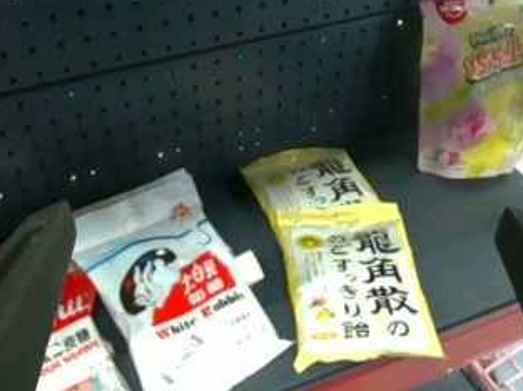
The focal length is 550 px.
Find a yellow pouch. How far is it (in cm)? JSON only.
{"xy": [361, 313], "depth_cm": 49.8}
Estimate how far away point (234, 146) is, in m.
0.64
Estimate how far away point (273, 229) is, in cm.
59.2
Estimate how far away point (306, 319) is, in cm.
49.3
